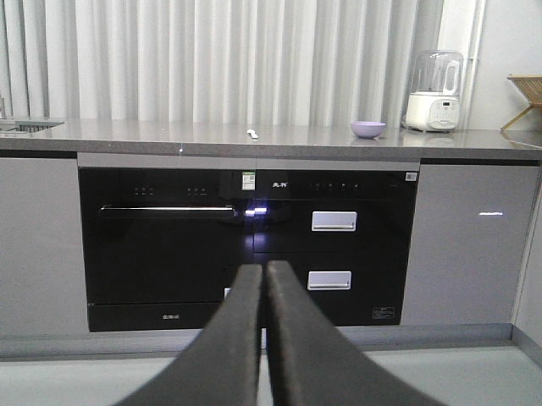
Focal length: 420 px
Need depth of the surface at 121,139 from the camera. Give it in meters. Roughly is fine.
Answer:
1.4 metres
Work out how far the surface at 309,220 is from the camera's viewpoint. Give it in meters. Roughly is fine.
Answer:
1.5 metres
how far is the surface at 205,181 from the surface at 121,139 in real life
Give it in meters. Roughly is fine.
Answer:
0.3 metres
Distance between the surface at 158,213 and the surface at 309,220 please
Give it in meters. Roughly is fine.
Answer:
0.5 metres
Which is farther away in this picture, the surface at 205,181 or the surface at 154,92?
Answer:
The surface at 154,92
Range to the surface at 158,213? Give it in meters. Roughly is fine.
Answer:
1.4 metres
